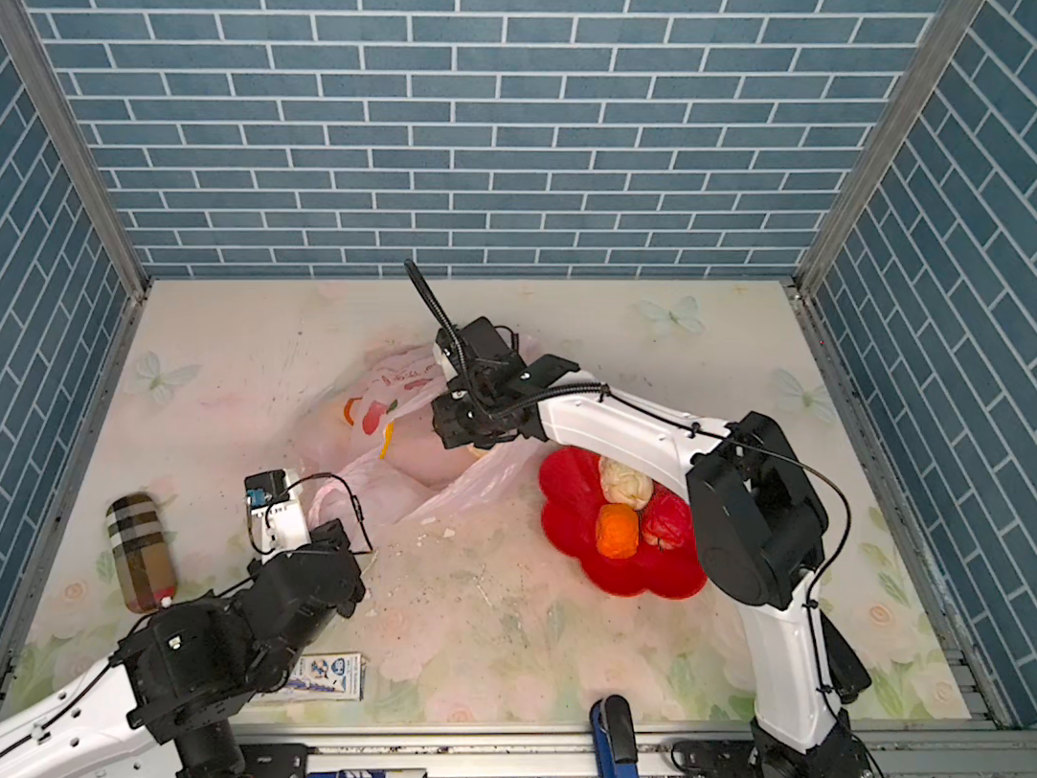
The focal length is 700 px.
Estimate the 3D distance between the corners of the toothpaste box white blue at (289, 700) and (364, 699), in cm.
8.5
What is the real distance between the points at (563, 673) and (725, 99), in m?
0.800
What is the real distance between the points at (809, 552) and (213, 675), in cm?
47.3
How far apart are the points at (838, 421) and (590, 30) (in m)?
0.681
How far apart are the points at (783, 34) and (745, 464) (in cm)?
64.9
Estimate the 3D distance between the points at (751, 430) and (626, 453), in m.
0.106
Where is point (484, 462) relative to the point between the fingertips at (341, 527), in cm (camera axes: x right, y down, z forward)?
15.7, -6.0, 5.8
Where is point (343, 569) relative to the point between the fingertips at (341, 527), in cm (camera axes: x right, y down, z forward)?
3.0, -1.5, -18.8
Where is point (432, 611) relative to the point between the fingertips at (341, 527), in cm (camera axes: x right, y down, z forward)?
9.6, 13.4, 11.3
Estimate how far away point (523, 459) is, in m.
0.842
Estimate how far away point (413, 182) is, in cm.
111.8
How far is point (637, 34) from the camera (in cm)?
93.2
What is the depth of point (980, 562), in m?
0.877
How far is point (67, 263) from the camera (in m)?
1.059
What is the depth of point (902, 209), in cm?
103.4
